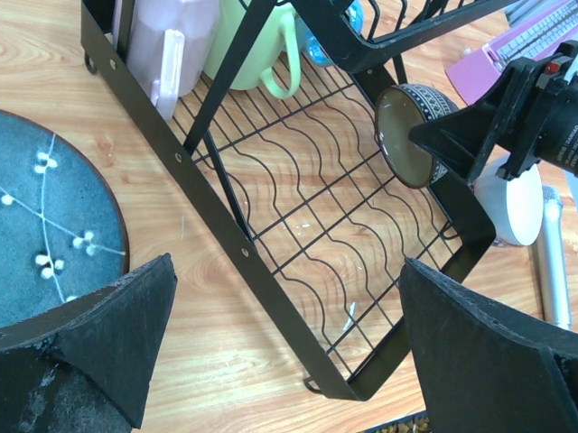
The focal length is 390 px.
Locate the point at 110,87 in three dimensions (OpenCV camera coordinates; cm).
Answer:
(-16.1, -11.7, 35.2)

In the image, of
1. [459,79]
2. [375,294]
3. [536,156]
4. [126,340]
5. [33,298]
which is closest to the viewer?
[126,340]

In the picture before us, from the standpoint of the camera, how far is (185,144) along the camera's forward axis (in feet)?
1.045

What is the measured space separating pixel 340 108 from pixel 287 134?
97mm

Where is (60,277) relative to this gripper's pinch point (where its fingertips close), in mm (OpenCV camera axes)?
(-156, 23, 117)

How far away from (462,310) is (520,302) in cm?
54.2

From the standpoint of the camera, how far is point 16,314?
0.251 meters

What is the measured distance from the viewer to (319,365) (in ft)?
1.084

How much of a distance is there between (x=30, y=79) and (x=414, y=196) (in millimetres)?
426

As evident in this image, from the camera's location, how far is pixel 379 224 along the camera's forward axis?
0.463 meters

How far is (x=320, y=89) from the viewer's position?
500 mm

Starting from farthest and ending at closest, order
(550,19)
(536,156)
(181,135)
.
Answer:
(550,19) > (181,135) > (536,156)

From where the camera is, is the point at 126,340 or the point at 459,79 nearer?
the point at 126,340

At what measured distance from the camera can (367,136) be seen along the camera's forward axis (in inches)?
20.06

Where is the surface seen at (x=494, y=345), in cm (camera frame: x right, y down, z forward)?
(4.4, 2.8, 8.2)

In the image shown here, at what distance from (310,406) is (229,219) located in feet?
0.634

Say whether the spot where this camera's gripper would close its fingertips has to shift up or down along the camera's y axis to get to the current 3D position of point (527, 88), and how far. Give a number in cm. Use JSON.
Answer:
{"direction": "up", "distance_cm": 11.0}

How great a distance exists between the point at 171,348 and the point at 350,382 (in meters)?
0.173

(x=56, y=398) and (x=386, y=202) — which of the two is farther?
(x=386, y=202)

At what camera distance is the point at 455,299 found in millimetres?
102

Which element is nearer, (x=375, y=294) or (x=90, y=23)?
(x=90, y=23)

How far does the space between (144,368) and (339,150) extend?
1.307ft

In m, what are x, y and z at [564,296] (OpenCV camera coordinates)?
(0.394, 0.114, 0.548)

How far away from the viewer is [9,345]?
6.7 cm

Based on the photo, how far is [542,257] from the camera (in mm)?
576

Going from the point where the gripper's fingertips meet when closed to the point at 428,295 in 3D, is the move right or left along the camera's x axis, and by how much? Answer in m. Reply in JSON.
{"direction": "right", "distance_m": 0.044}

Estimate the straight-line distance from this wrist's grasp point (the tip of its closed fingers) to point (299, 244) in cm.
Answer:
26.0
